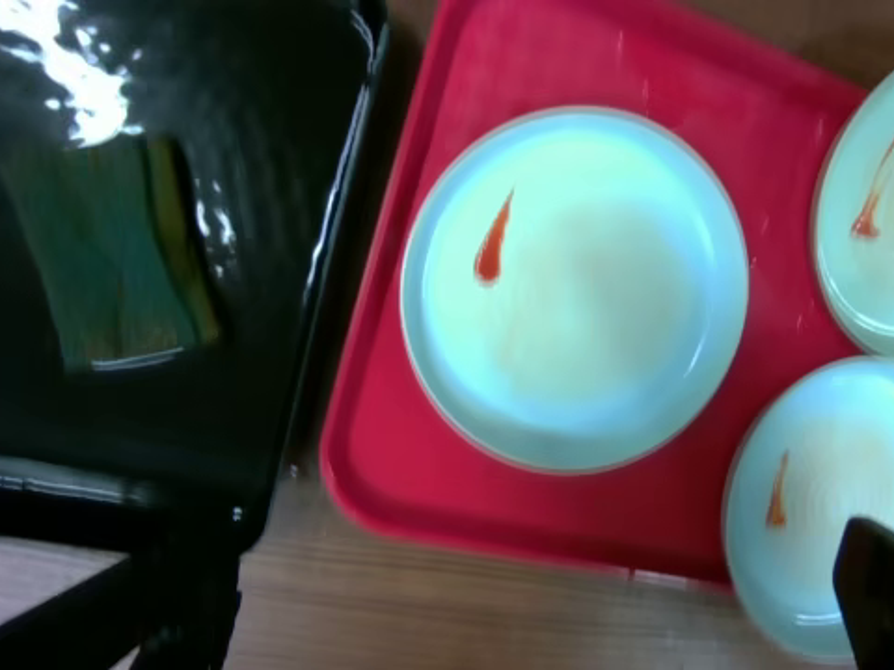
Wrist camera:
The z-distance from the camera to the black tray at [239, 75] is 0.272 m.
To center the red tray at [524, 54] on the tool axis, the gripper moves 0.007 m left and 0.066 m up.
In the wrist camera view, aligning the jaws with the black tray at [239, 75] takes a move of 0.135 m left and 0.059 m up.
To be level with the red tray at [524, 54], the gripper must still advance 0.260 m.
Along the tool axis, the plate at [574, 319] sits beyond the tool tip by 0.227 m.
Relative to the jaws, the side-to-side position of the plate at [574, 319] is 0.020 m right.
